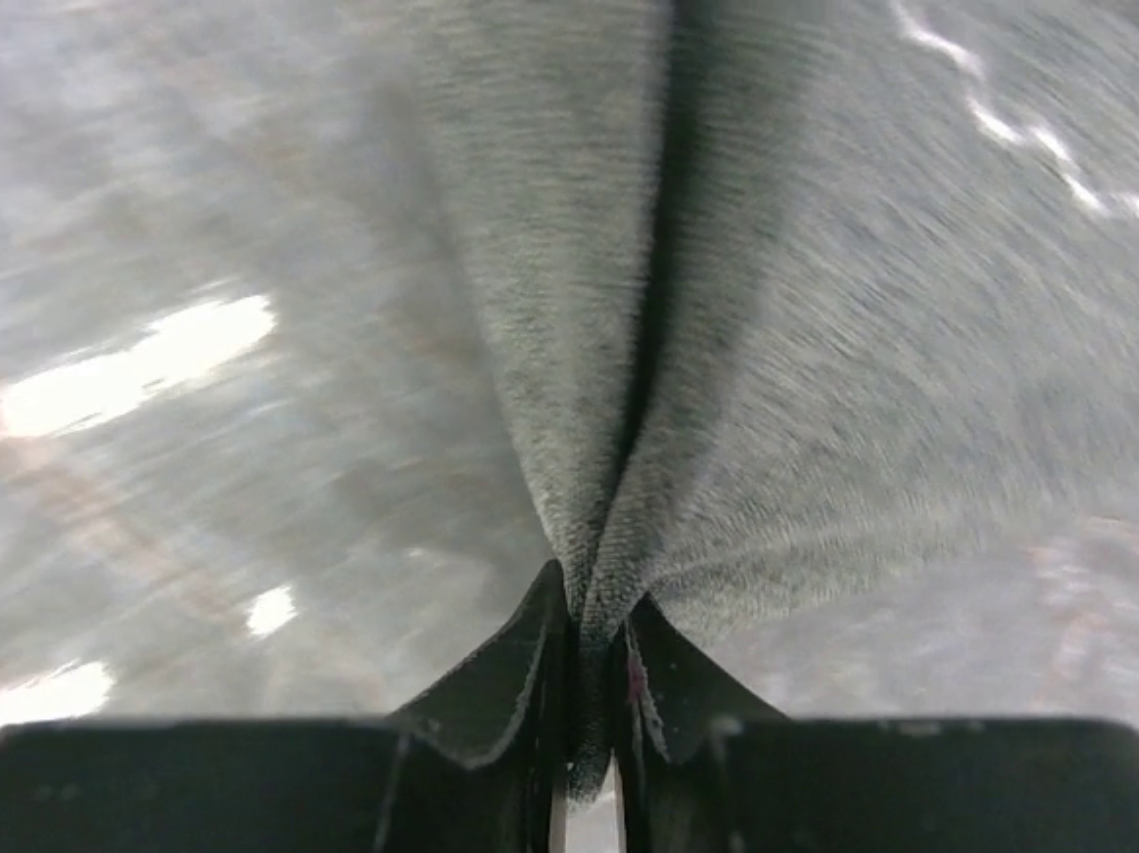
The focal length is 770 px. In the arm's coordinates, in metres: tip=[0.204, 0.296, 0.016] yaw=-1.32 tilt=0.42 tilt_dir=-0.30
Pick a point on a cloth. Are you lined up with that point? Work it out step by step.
Cloth: pixel (848, 282)
Going straight down, the gripper lands at: (586, 569)
Error right in the image ≈ 0.044 m
Error up in the image ≈ 0.056 m
Image right, in the arm's axes = (cos(yaw), sin(yaw)) = (cos(-1.32), sin(-1.32)) = (0.248, -0.969)
Image up, in the arm's axes = (-sin(yaw), cos(yaw)) = (0.969, 0.248)
Move = error right · image right + error up · image up = 0.044 · (0.248, -0.969) + 0.056 · (0.969, 0.248) = (0.065, -0.029) m
Target = tip + move = (0.204, 0.296) + (0.065, -0.029) = (0.269, 0.267) m
Distance to move = √(0.065² + (-0.029)²) = 0.071 m
Lined up (within 0.02 m)? 0.071 ≥ 0.02, so no
